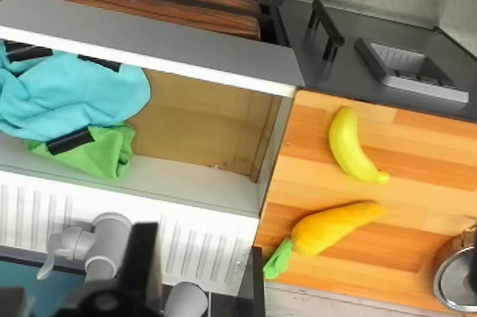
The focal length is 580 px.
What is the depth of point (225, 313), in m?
0.719
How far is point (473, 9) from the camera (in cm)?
115.8
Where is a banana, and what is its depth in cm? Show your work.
Pixel: (347, 147)
Opposite edges: (333, 114), (370, 183)
Apparent size = sqrt((370 - 333)^2 + (183 - 114)^2) = 78 px
Actual size ≈ 9.0 cm
Depth = focal length * actual size / apparent size = 580 * 9.0 / 78 = 66.9 cm
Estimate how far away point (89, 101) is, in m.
0.691
